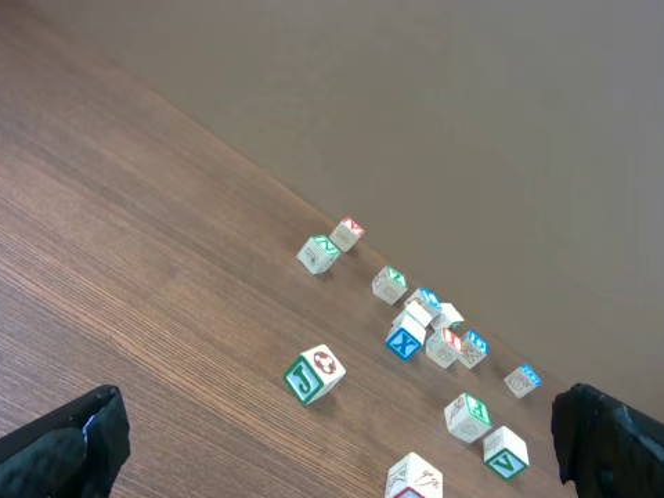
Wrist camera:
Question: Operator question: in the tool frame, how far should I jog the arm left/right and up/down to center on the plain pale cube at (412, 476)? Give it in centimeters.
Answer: right 4.6 cm, down 20.7 cm

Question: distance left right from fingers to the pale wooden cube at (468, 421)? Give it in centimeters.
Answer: right 11.3 cm

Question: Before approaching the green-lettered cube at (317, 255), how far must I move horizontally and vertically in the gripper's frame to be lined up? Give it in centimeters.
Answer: left 3.4 cm, down 14.7 cm

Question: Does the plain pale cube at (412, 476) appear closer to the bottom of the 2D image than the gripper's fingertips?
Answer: yep

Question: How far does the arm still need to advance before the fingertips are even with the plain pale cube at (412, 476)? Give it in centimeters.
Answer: roughly 14.0 cm

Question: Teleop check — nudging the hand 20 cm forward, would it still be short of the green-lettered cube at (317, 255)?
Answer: yep

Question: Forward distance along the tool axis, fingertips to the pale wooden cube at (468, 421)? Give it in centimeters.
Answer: roughly 23.7 cm

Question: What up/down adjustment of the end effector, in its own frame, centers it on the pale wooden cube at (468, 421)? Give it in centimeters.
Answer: down 25.8 cm

